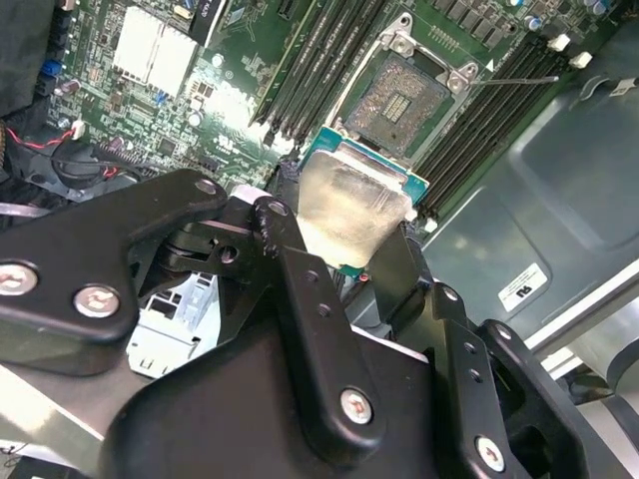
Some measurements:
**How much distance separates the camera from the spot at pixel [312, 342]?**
6.9 centimeters

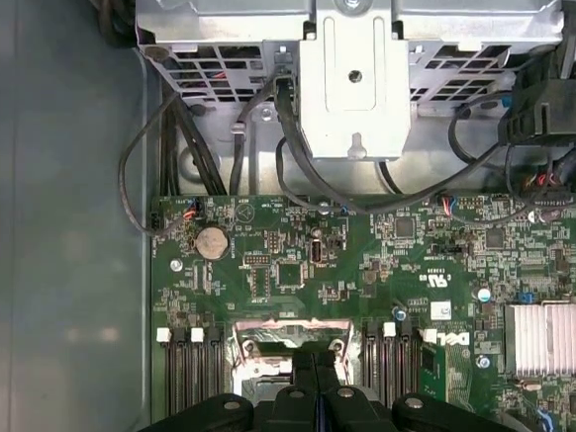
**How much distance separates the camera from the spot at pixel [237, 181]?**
26.5 centimeters

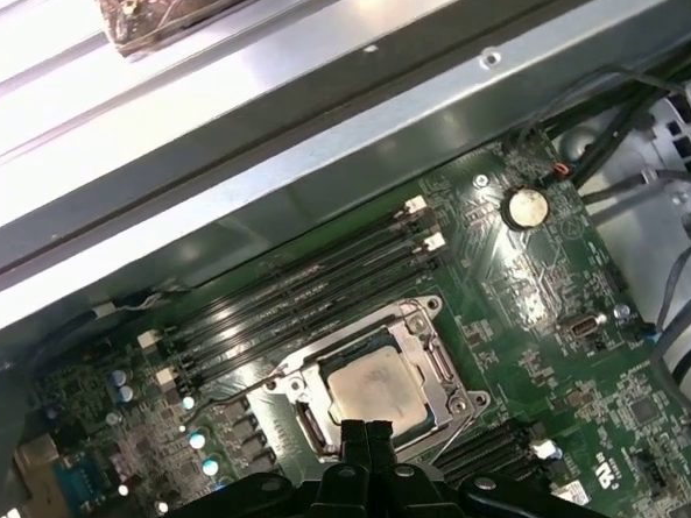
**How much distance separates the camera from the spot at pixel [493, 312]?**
24.2 centimeters

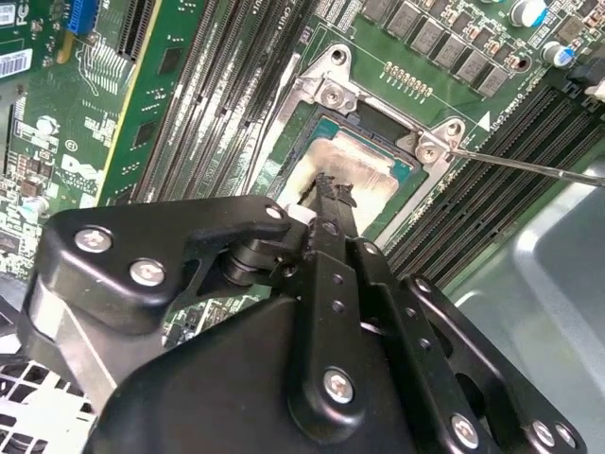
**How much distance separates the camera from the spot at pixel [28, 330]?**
7.2 centimeters

